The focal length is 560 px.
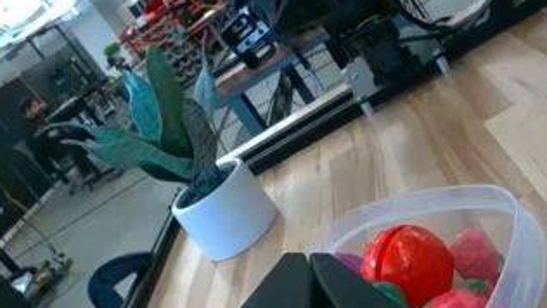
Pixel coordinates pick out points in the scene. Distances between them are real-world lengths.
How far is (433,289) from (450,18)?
19.91 inches

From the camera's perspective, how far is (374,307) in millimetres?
80

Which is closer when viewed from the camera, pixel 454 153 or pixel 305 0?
pixel 454 153

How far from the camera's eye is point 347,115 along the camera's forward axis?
29.19 inches

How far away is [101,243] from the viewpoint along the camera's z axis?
12.959 feet

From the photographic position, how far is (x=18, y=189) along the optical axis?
449.5 centimetres

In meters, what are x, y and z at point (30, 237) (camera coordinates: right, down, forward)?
(-1.961, 0.678, 4.451)

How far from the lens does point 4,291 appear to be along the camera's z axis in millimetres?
3560

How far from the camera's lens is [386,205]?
1.243 feet

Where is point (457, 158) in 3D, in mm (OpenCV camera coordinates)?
(159, 4, 488)

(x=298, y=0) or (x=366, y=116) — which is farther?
(x=366, y=116)

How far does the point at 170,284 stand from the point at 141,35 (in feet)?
14.355

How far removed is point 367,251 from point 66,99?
4.917 metres

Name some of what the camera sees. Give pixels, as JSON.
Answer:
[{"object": "tupperware", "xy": [495, 275]}]

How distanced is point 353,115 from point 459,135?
23.1 centimetres

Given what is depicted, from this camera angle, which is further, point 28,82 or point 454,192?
point 28,82

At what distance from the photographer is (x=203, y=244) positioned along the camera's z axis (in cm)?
60.0

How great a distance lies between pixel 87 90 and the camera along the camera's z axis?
4.798m
